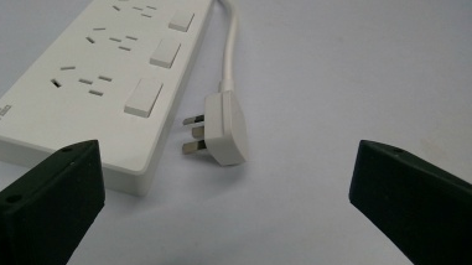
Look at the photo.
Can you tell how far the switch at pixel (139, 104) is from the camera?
The camera is separated from the switch at pixel (139, 104) by 15.0 centimeters.

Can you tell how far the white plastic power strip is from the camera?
The camera is separated from the white plastic power strip by 15.3 centimeters.

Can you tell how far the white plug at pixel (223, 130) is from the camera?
The camera is separated from the white plug at pixel (223, 130) by 14.1 centimeters.

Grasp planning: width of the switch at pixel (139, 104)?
Side to side, the width of the switch at pixel (139, 104) is about 1.3 centimeters.

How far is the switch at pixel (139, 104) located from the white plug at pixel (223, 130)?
A string stretched from the switch at pixel (139, 104) to the white plug at pixel (223, 130) would measure 5.0 centimeters.

